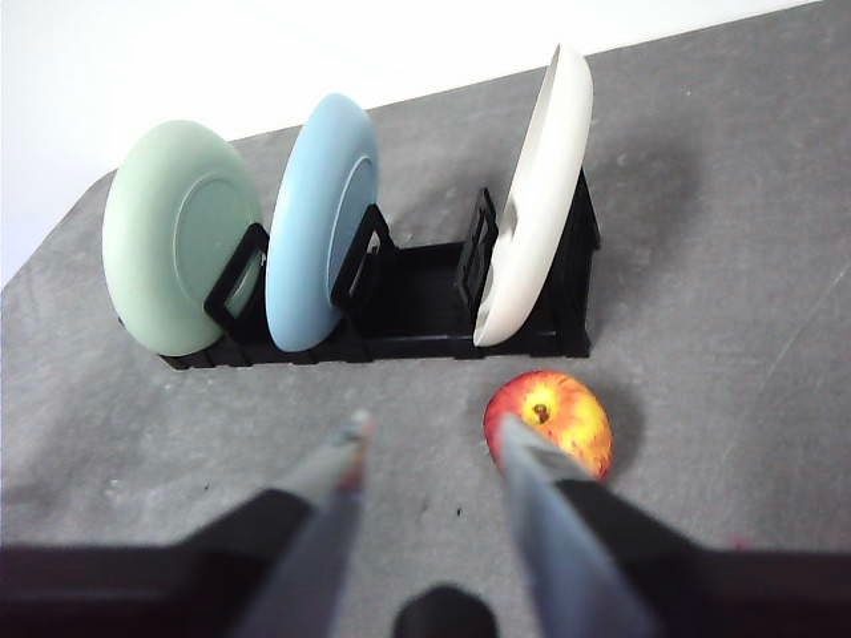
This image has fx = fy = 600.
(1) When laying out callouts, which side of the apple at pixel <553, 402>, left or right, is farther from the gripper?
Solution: Right.
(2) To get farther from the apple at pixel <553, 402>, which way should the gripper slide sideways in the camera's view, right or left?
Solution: Left.
